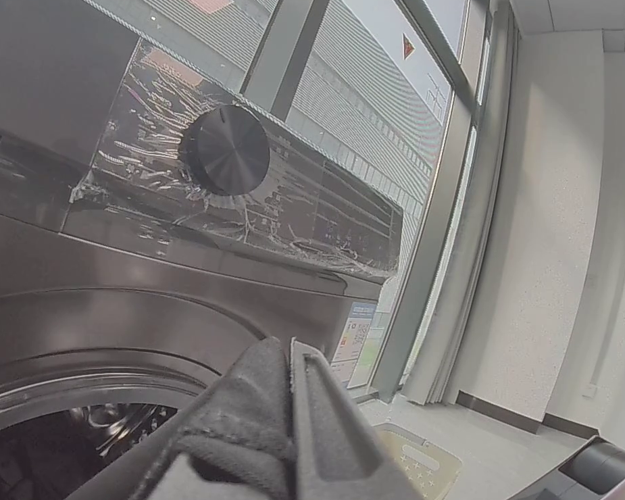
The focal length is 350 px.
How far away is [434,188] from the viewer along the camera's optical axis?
82.96 inches

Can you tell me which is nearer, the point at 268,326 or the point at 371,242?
the point at 268,326

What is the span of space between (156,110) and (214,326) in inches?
6.55

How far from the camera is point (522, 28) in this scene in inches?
85.35

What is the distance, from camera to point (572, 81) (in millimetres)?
2016

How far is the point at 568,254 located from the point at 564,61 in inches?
55.08

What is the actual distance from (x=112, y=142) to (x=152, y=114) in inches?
1.20

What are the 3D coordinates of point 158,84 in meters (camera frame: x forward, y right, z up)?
(0.178, -0.091, 0.095)

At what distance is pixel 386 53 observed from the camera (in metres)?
1.436

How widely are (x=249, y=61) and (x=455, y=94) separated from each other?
1673mm

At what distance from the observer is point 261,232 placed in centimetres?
26.1

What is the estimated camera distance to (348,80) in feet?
4.194

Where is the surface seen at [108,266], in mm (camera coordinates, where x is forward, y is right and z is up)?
(188, -118, -14)

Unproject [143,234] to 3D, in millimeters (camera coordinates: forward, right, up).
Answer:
(196, -100, 6)

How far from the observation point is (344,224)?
346 millimetres

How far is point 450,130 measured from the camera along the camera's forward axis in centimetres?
209.9

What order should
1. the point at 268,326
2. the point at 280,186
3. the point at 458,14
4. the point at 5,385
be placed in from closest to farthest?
1. the point at 5,385
2. the point at 280,186
3. the point at 268,326
4. the point at 458,14

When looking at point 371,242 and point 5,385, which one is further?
point 371,242

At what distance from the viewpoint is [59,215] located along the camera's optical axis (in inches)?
6.18

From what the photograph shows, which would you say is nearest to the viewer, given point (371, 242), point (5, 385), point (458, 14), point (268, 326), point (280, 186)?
point (5, 385)

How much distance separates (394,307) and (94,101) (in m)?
2.109

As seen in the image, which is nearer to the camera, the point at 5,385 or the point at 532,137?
the point at 5,385

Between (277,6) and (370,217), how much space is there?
0.964 meters
